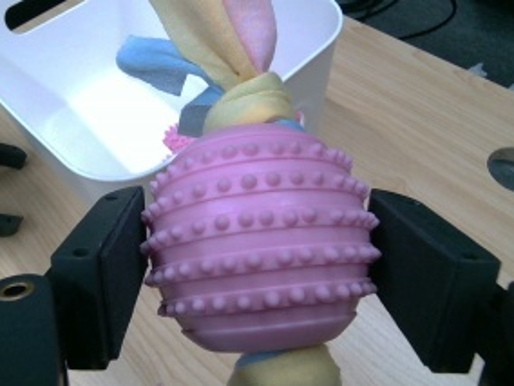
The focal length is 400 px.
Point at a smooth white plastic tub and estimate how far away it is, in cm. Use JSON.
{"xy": [95, 116], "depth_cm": 39.9}
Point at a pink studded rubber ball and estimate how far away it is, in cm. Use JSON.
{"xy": [259, 221], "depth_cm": 7.4}
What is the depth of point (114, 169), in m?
0.361
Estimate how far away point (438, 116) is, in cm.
36.8
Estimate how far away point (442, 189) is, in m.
0.325
